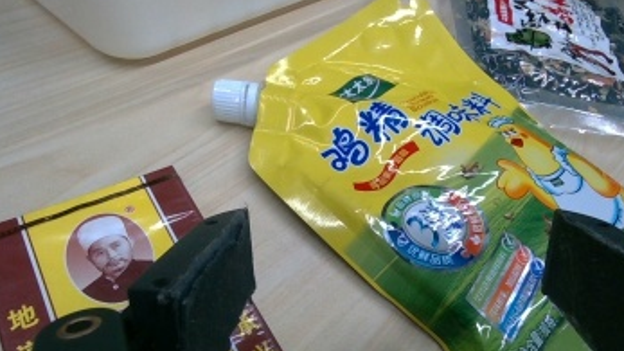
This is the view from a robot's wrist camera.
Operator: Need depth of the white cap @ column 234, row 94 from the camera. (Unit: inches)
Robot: 7.0 inches
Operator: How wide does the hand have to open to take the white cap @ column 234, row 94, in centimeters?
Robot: 2.0 centimeters
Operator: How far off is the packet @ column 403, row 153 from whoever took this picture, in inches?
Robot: 6.9 inches
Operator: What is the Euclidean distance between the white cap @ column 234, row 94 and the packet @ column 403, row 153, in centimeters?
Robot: 8.2 centimeters
